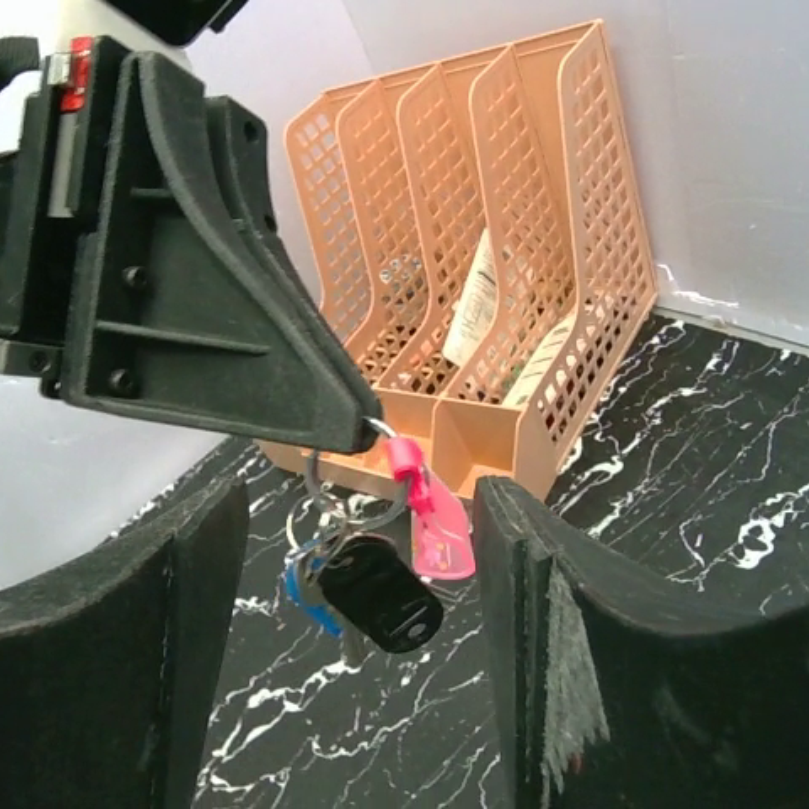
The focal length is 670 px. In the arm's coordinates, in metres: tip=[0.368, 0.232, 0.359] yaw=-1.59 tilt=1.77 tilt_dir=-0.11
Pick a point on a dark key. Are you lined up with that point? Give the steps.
Dark key: pixel (366, 582)
Where the gripper would land, going straight down: (419, 576)
Error right in the image ≈ -0.012 m
Error up in the image ≈ -0.002 m
Image right, in the arm's axes = (cos(yaw), sin(yaw)) = (cos(-1.59), sin(-1.59)) = (-0.019, -1.000)
Image up, in the arm's axes = (-sin(yaw), cos(yaw)) = (1.000, -0.019)
Move = error right × image right + error up × image up = -0.012 × (-0.019, -1.000) + (-0.002) × (1.000, -0.019) = (-0.002, 0.012) m
Goal = tip + move = (0.368, 0.232) + (-0.002, 0.012) = (0.366, 0.244) m
Length of the move = √((-0.002)² + 0.012²) = 0.012 m
Lined up (within 0.02 m)? 0.012 < 0.02, so yes
